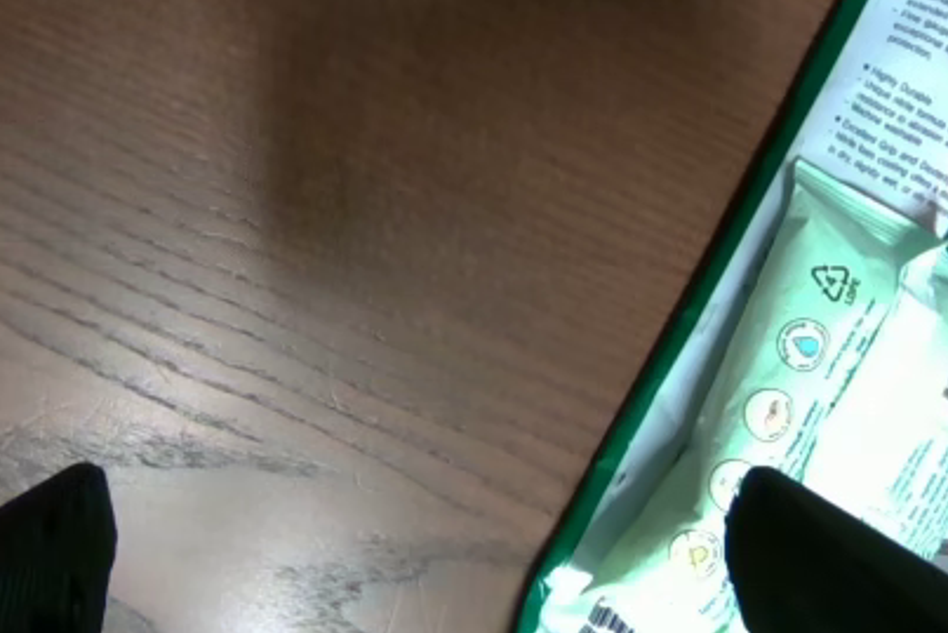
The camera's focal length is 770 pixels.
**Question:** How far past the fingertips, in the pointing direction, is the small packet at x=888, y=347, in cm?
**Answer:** 8.5

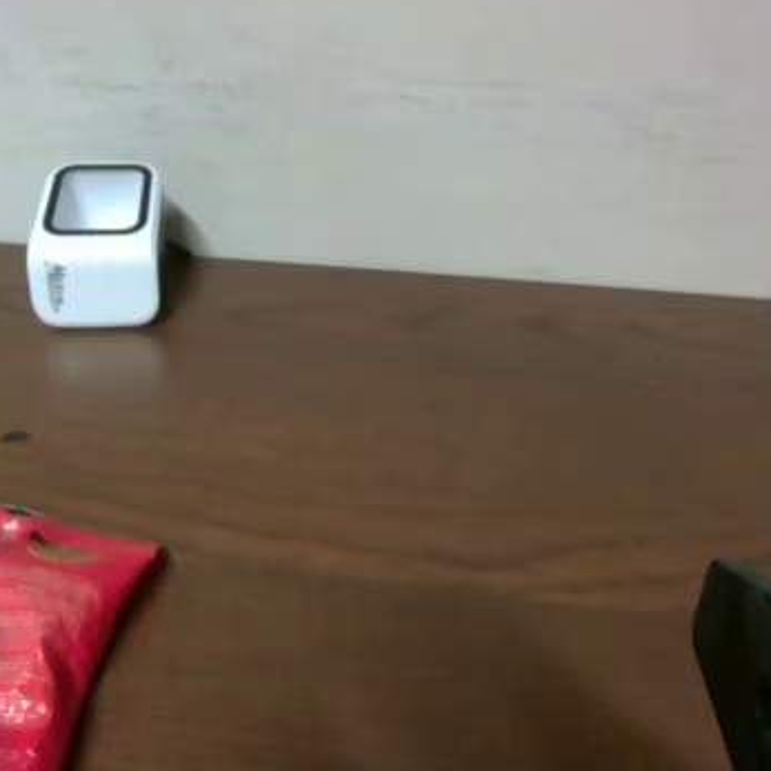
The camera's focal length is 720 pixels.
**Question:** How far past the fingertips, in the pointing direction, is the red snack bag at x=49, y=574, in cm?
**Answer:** 14.4

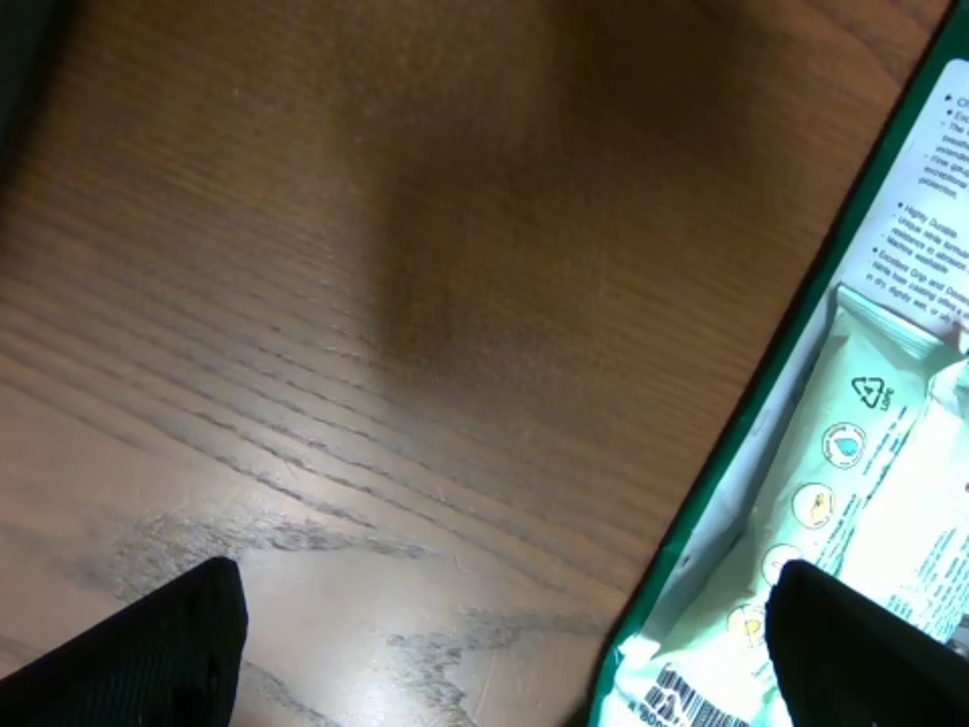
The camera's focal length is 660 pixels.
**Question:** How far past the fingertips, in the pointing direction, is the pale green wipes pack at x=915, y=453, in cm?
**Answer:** 8.4

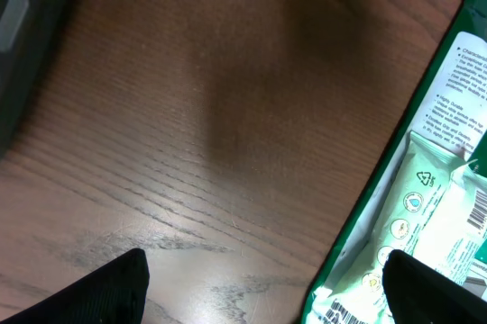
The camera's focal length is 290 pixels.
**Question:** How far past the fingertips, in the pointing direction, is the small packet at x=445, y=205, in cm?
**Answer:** 8.4

